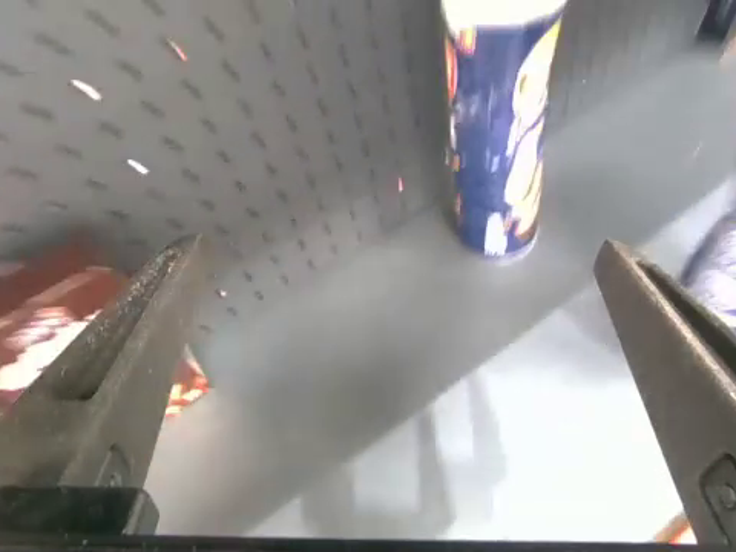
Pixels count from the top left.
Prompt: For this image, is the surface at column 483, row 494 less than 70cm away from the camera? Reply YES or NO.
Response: YES.

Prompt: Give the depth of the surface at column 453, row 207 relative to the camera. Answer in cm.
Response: Roughly 46.3cm.

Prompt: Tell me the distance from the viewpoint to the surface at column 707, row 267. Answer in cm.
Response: Roughly 28.8cm.

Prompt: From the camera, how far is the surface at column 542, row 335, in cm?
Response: Roughly 36.8cm.

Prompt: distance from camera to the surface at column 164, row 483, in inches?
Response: Roughly 13.1in.

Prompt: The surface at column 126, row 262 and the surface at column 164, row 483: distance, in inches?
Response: Roughly 5.9in.

